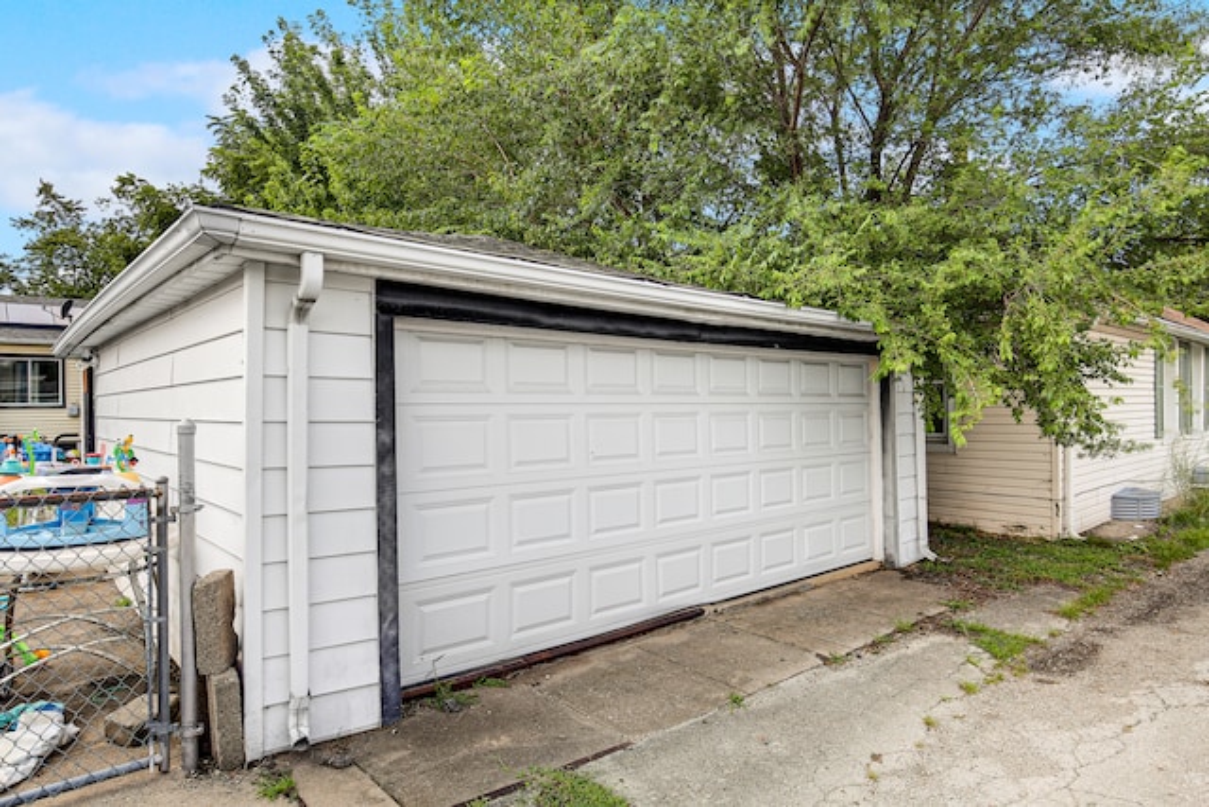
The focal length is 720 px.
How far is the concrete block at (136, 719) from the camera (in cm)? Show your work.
Endpoints: (107, 740), (177, 694)
True span ≈ 37.7 cm
Span in pixels = sqrt((177 - 107)^2 + (740 - 694)^2) = 84 px
Depth = focal length * true span / span in pixels = 720 * 37.7 / 84 = 323.1 cm
